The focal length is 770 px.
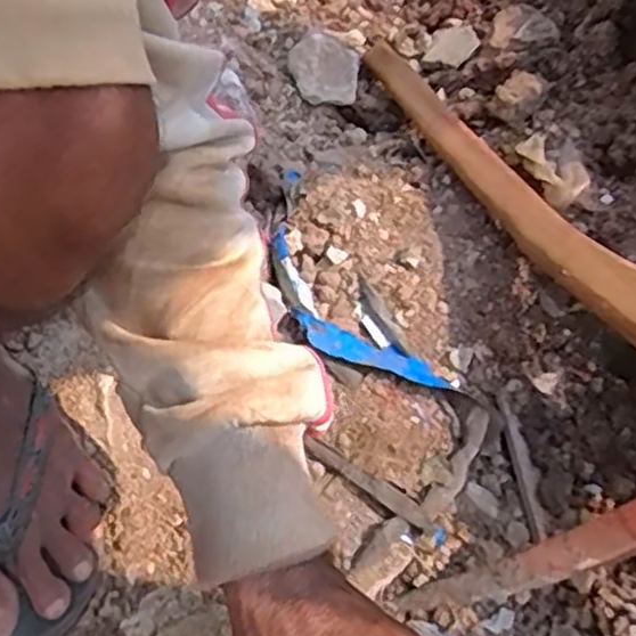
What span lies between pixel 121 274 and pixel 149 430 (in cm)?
6.9

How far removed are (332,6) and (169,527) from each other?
648 millimetres

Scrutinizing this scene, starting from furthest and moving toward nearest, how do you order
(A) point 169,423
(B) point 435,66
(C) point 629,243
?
(B) point 435,66 → (C) point 629,243 → (A) point 169,423

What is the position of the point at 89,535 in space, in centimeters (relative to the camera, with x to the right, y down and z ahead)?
(-14.5, 13.3, 49.3)

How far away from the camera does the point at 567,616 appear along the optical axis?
54.1 cm

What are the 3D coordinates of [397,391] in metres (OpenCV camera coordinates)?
(0.055, 0.050, 0.592)

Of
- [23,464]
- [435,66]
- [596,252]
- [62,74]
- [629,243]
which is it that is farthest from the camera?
[435,66]

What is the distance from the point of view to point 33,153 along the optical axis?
145mm

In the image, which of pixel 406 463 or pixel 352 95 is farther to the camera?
pixel 352 95

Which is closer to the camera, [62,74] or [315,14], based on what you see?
[62,74]

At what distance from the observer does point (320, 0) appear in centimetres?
90.0

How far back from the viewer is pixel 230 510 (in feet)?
1.065

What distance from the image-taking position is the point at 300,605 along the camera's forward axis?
31.3cm

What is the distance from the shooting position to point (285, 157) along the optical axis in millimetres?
712

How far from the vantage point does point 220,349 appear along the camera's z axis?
0.331 m

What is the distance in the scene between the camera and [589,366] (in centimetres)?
60.6

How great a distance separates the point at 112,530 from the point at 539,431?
310mm

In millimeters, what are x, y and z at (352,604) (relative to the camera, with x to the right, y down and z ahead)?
(11, 107, 322)

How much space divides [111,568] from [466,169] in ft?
1.398

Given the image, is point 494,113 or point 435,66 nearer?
point 494,113

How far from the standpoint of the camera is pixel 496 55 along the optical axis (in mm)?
823

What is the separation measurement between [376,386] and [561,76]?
40.3cm

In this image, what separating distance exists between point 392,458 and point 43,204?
0.448m
